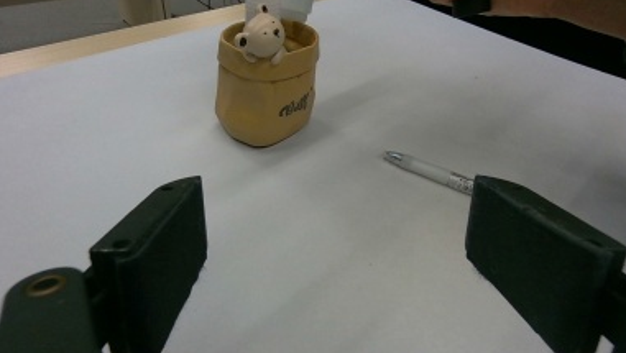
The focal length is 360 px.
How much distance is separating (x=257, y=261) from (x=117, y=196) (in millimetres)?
110

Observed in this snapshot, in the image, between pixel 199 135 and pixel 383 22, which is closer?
pixel 199 135

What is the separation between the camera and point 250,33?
222 mm

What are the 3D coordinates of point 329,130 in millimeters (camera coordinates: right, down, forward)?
(15, -41, 319)

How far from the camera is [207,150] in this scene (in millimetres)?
284

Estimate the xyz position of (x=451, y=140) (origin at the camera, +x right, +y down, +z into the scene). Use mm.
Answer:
(126, -33, 326)

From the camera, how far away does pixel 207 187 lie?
0.256m

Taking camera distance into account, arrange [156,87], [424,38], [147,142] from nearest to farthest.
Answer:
[147,142]
[156,87]
[424,38]

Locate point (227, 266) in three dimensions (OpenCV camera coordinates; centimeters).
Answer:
(-5.1, 5.4, 21.2)

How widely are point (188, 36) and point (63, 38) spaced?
1.913 metres

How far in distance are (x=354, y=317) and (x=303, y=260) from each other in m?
0.045

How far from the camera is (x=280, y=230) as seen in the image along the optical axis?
23.5cm

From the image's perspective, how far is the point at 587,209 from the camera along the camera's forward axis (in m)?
0.279

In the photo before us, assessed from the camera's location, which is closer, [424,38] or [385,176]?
[385,176]

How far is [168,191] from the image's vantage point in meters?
0.087

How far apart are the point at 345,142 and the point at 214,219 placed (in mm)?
133

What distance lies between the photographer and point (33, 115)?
11.56 inches

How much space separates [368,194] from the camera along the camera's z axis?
10.51 inches

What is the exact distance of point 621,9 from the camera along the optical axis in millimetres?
214

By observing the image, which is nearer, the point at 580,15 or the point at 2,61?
the point at 580,15

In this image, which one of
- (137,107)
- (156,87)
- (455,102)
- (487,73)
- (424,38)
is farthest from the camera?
(424,38)

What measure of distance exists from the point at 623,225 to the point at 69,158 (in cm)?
41.8

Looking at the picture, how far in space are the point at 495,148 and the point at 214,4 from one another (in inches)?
72.53
